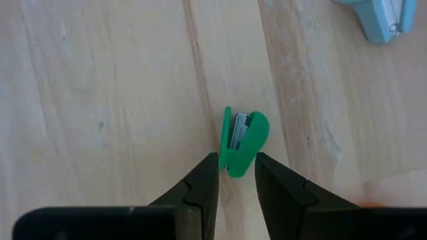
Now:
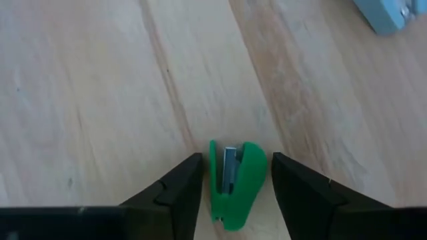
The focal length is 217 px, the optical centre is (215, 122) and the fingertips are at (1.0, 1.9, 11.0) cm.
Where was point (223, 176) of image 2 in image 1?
[233, 134]
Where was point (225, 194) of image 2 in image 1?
[233, 149]
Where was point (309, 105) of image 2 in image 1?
[306, 92]
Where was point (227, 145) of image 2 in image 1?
[240, 112]
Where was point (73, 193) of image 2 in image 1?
[104, 135]
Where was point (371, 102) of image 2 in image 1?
[353, 97]
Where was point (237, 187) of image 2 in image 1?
[242, 146]
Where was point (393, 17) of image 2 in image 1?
[383, 30]
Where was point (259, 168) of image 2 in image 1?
[262, 132]
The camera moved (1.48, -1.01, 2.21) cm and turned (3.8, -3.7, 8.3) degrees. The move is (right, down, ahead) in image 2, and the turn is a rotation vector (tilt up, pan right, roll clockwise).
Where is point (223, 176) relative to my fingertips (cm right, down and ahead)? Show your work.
In image 1: (233, 134)
Lens distortion: small
Without the rotation = (233, 134) rotated by (-3.8, 3.7, -8.3) degrees = (250, 145)
Shift in y = 145 − 176 = -31 px
Pixels from centre = 145 − 122 = 23 px
Depth = (focal length × move down − pixels from centre × move ahead) / shift = (217 × (-1.01) − 23 × 2.21) / (-31) = (-219.17 − 50.83) / (-31) = -270 / (-31) = 8.7 cm
Right of the camera = (x − centre x) × depth / focal length = (223 − 215) × 8.7 / 217 = 0.3 cm
Down from the camera = (y − centre y) × depth / focal length = (176 − 122) × 8.7 / 217 = 2.2 cm
From the fingertips = (right, down, depth) − fingertips = (0.3, 2.2, 8.7) − (1.0, 1.9, 11.0) = (-0.7, 0.3, -2.3) cm
Is that point where the fingertips would close? yes
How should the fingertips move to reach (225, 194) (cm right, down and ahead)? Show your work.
In image 1: (233, 149)
Lens distortion: small
Without the rotation = (233, 149) rotated by (-3.8, 3.7, -8.3) degrees = (252, 160)
Shift in y = 160 − 194 = -34 px
Pixels from centre = 160 − 122 = 38 px
Depth = (focal length × move down − pixels from centre × move ahead) / shift = (217 × (-1.01) − 38 × 2.21) / (-34) = (-219.17 − 83.98) / (-34) = -303.15 / (-34) = 8.9 cm
Right of the camera = (x − centre x) × depth / focal length = (225 − 215) × 8.9 / 217 = 0.4 cm
Down from the camera = (y − centre y) × depth / focal length = (194 − 122) × 8.9 / 217 = 3.0 cm
From the fingertips = (right, down, depth) − fingertips = (0.4, 3.0, 8.9) − (1.0, 1.9, 11.0) = (-0.6, 1.1, -2.1) cm
Is that point where the fingertips would close? yes
